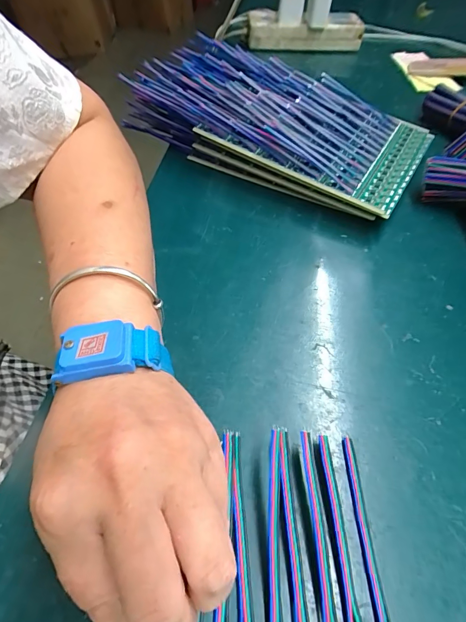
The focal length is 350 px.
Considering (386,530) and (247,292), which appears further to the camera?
(247,292)

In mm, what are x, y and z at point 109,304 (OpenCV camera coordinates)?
(-70, -4, 198)

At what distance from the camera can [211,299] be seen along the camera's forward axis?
0.883 ft

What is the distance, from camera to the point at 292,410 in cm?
21.9

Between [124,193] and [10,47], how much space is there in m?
0.095

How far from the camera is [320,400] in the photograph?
0.730 feet

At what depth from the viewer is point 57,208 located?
22.9 centimetres

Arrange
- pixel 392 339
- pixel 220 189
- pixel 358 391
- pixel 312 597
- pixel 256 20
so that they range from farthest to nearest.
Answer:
pixel 256 20 → pixel 220 189 → pixel 392 339 → pixel 358 391 → pixel 312 597

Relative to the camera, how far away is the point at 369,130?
38.5 centimetres

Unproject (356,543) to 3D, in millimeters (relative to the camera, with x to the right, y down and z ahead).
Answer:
(62, 117, 178)

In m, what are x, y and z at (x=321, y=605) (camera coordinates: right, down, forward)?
(0.041, 0.136, 0.163)

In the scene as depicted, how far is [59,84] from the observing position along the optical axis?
23.3 centimetres

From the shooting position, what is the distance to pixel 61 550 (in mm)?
120

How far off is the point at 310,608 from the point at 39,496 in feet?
0.433

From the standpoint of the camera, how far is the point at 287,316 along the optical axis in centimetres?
26.2

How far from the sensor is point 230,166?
0.364 m

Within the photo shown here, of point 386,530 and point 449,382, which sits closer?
point 386,530

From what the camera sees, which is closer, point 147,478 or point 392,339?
point 147,478

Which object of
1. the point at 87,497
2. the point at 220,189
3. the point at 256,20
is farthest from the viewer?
the point at 256,20

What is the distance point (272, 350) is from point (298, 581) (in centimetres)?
12.7

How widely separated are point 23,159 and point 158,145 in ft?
0.650

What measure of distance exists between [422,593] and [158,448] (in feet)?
0.480

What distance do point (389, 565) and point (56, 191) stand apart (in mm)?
286
